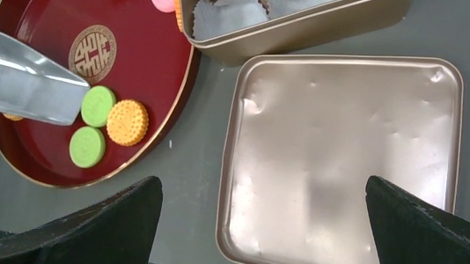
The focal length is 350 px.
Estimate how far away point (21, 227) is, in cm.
40.1
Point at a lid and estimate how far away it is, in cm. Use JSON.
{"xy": [342, 152], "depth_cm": 28.9}
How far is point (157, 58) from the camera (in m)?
0.360
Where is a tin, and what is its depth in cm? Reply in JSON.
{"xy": [298, 22], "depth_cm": 26.8}
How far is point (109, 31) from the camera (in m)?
0.388
